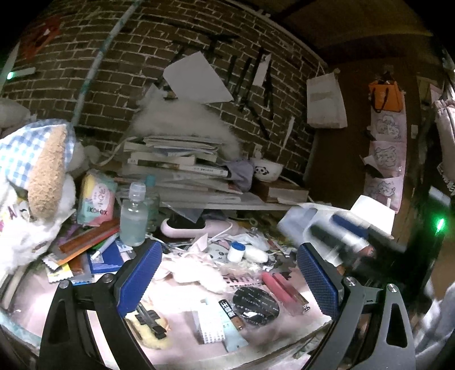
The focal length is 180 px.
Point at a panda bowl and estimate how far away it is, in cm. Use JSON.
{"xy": [267, 170], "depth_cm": 49.9}
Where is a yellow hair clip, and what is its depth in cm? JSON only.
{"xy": [149, 321], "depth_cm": 13.7}
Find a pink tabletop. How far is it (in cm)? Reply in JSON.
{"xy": [182, 338], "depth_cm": 13.3}
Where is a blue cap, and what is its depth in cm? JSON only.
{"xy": [238, 246], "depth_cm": 31.7}
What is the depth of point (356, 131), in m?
0.622
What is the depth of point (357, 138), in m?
0.618
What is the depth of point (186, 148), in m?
0.397
